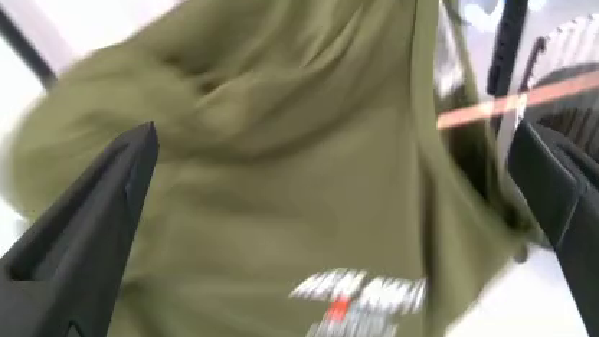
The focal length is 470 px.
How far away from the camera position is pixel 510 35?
845 millimetres

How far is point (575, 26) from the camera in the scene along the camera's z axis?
1.062m

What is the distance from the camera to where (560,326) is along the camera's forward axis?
1.127m

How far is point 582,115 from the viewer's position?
4.264ft

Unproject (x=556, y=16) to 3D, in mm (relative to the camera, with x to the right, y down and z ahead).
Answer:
(959, -567, 1718)

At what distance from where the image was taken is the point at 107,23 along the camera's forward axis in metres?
1.304

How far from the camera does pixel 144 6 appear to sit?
1.294m

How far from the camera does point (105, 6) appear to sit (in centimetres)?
126.1

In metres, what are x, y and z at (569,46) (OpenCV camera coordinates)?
(0.651, -0.293, 1.113)

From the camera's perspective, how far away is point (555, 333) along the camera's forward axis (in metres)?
1.122

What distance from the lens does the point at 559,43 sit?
108.3cm
